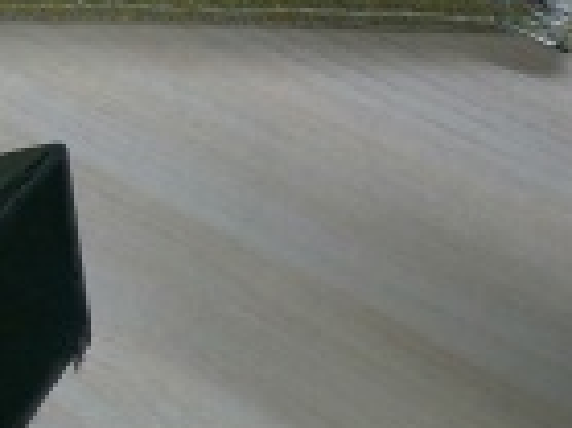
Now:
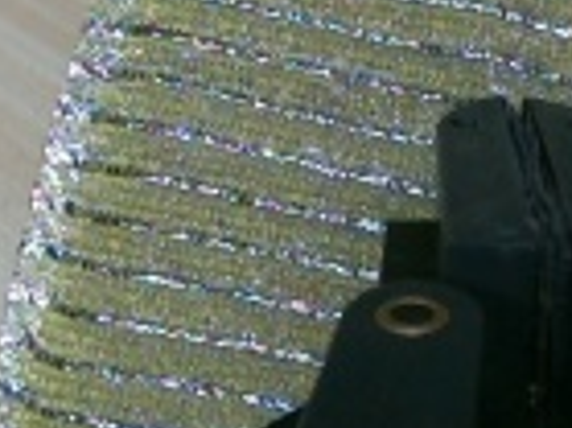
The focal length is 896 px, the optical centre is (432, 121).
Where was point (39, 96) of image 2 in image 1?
out of view
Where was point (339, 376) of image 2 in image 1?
on the gripper
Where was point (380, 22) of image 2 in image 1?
out of view
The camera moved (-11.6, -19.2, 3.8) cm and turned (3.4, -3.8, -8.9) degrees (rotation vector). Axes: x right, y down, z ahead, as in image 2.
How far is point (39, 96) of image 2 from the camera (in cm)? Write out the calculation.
In image 1: out of view, so can't triangulate
Estimated depth ≈ 18.3 cm
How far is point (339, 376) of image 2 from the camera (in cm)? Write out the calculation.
In image 1: it moves with the camera, so can't triangulate
Estimated depth ≈ 6.6 cm
